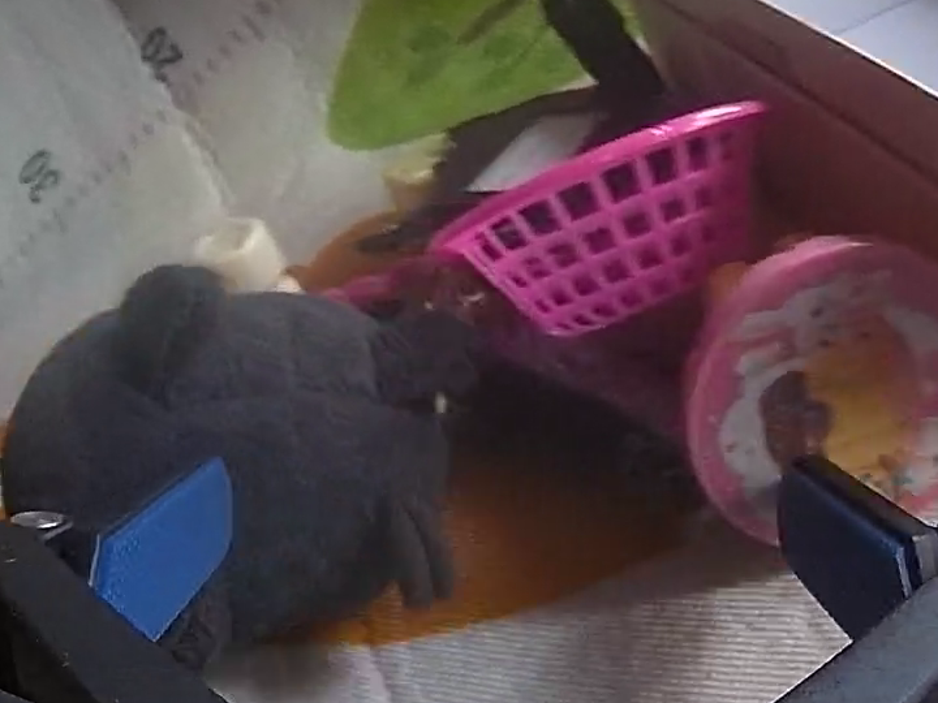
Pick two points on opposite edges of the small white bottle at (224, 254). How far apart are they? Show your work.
True span: about 2.6 cm
Opposite edges: (193, 254), (282, 254)
Span in the image = 282 - 193 = 89 px
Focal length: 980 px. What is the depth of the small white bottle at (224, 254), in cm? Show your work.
Distance = focal length * true span / span in the image = 980 * 2.6 / 89 = 28.6 cm
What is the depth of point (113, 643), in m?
0.073
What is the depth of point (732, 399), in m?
0.150
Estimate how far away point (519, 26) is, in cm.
42.6
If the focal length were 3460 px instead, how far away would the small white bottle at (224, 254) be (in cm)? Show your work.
Distance = focal length * true span / span in the image = 3460 * 2.6 / 89 = 101.1 cm
